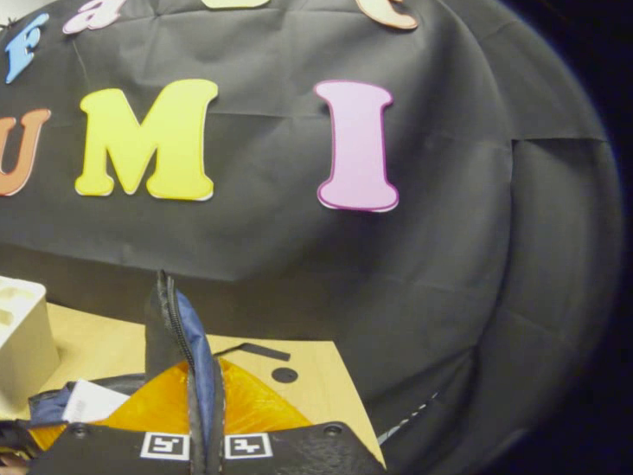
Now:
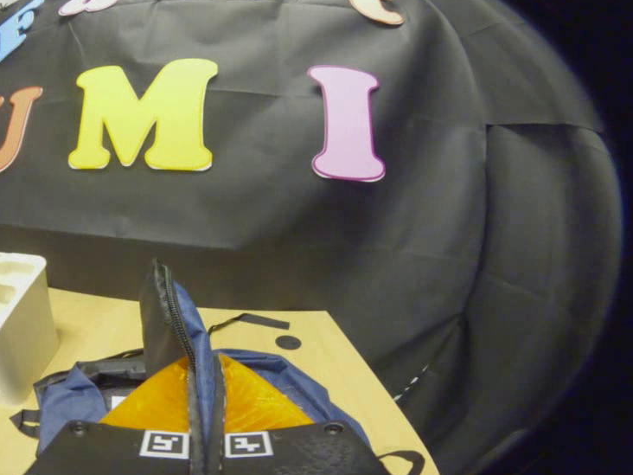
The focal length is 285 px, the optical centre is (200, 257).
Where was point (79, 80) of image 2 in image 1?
[83, 104]
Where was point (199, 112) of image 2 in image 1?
[199, 137]
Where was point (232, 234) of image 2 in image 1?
[233, 265]
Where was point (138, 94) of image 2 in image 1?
[139, 119]
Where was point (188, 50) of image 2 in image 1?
[188, 69]
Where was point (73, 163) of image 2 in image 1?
[79, 189]
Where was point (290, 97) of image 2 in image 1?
[296, 118]
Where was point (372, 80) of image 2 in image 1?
[385, 95]
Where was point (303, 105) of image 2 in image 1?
[309, 127]
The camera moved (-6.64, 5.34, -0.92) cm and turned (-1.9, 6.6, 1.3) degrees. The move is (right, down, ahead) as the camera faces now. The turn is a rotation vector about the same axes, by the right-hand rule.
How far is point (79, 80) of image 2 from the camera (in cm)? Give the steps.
Match in image 1: (83, 104)
Lens distortion: too large to triangulate
Depth by eye ≈ 54.7 cm
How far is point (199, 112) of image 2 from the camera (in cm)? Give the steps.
Match in image 1: (199, 137)
Lens distortion: too large to triangulate
Depth by eye ≈ 53.8 cm
